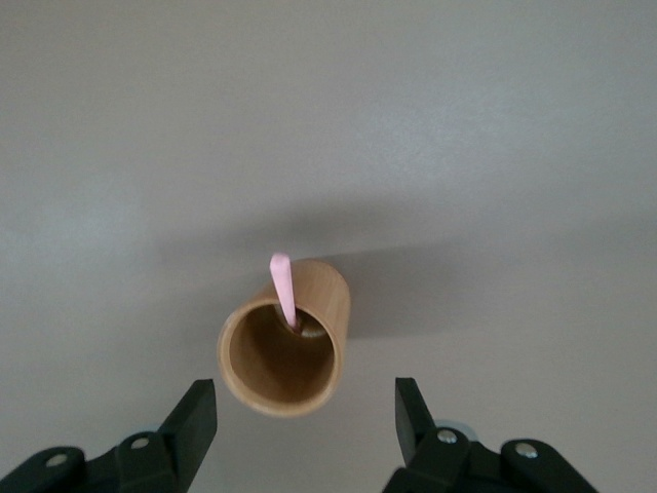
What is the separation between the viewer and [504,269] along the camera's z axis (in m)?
0.35

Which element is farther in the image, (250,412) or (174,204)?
(250,412)

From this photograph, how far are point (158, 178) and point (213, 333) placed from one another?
0.16 m

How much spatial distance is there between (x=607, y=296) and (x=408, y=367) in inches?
7.39

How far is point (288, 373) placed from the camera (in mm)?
317

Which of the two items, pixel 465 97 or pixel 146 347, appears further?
pixel 146 347

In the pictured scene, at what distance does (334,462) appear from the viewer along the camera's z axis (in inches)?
15.97

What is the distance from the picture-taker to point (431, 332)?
1.218 ft

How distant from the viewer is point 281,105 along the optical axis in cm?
35.0

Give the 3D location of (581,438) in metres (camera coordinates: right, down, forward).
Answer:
(0.237, 0.180, 0.373)

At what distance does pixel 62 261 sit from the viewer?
39.8cm

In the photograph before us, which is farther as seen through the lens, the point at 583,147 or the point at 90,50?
the point at 90,50

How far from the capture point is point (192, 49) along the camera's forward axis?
0.35 meters

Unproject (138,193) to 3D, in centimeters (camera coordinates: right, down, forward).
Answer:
(-18.4, -5.2, 37.8)

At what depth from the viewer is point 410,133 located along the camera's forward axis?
13.50 inches

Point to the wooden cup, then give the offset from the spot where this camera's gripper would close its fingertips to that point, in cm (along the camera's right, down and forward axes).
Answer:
(287, 352), offset (-2.7, 3.2, 18.4)

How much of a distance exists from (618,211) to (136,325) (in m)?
0.46

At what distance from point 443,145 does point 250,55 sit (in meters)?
0.18
